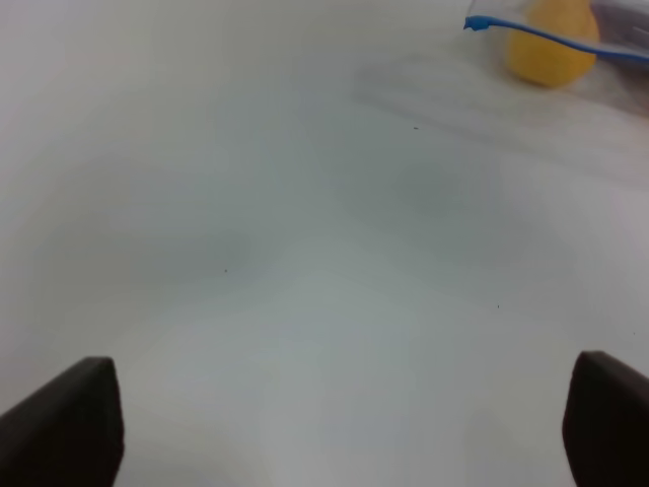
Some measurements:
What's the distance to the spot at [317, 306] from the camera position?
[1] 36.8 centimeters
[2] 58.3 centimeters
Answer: [1] 36.8 centimeters
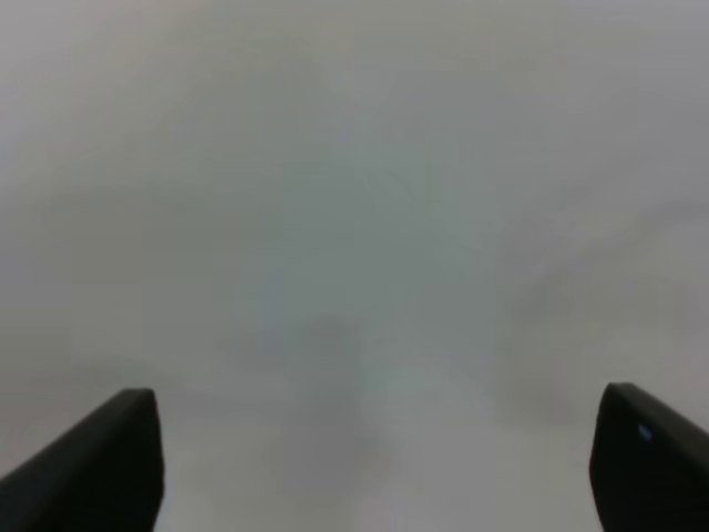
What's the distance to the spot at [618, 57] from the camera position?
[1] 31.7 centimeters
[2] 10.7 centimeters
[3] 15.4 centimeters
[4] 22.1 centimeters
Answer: [4] 22.1 centimeters
